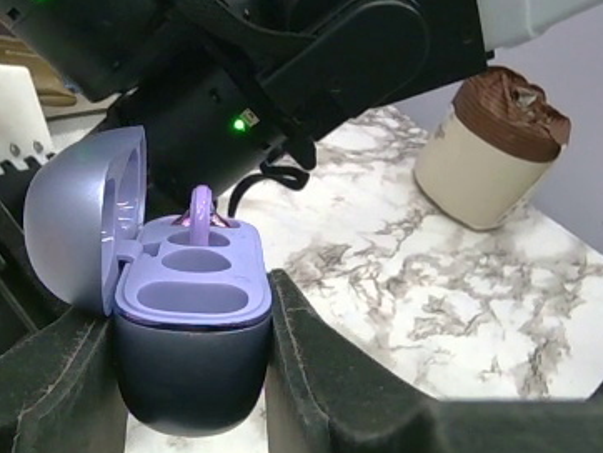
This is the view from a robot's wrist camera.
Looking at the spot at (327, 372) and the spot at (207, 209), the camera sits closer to the spot at (327, 372).
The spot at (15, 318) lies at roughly 11 inches from the camera.
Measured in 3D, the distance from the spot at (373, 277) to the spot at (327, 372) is 18 inches.
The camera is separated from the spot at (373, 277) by 21 inches.
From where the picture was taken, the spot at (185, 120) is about 9 inches away.
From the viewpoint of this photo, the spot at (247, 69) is 9 inches away.
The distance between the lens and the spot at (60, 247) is 4 inches.
